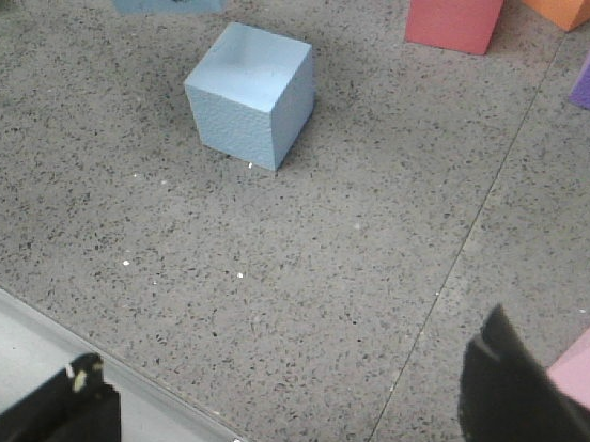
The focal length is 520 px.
Question: how far is the pink cube @ <585, 373> in front of gripper along the direction its pointing
A. 7.4 cm B. 10.8 cm C. 5.1 cm
Answer: B. 10.8 cm

Question: What's the horizontal offset of the pink cube @ <585, 373> from the tool tip in this view?
A. 13.7 cm to the right B. 13.7 cm to the left
Answer: A. 13.7 cm to the right

